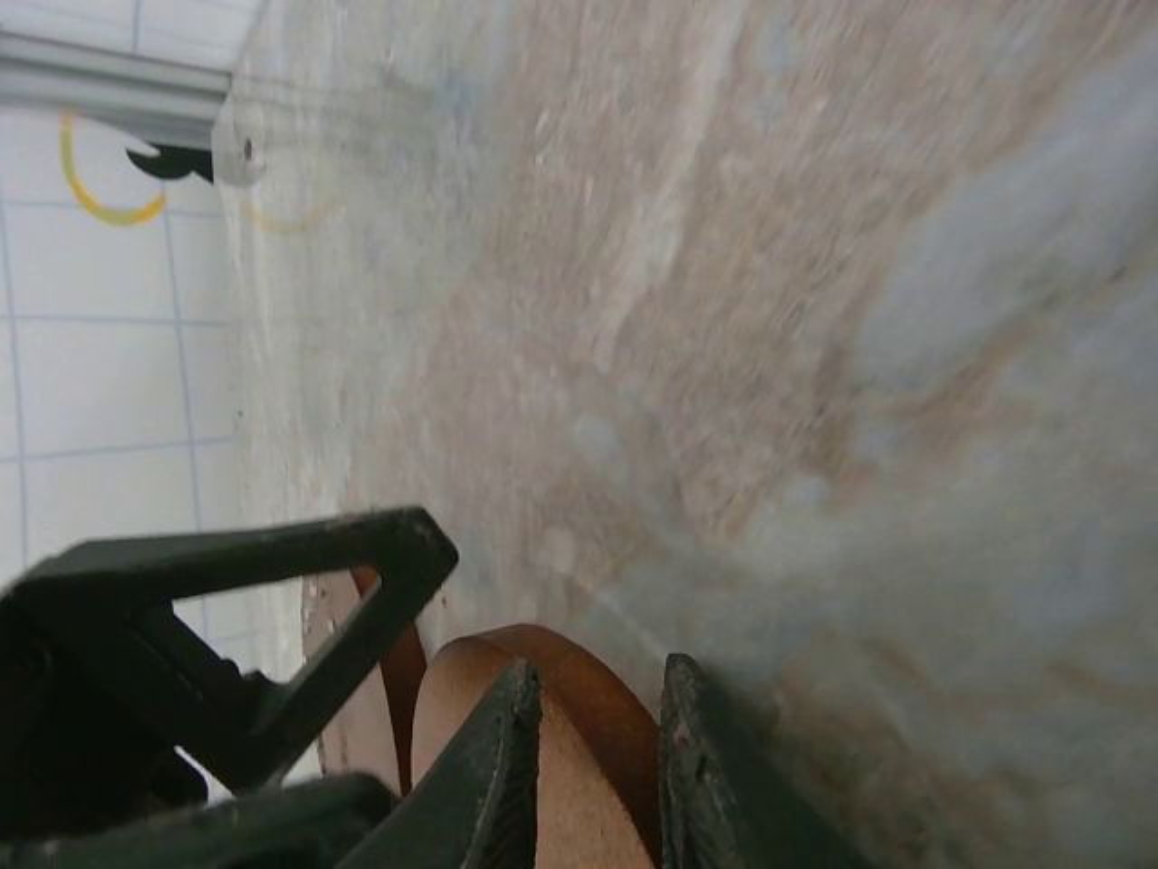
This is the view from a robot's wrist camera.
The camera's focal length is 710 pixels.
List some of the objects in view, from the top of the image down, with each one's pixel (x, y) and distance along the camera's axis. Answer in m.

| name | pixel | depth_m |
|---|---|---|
| metal pipe | [152, 100] | 0.463 |
| yellow ring | [113, 216] | 0.477 |

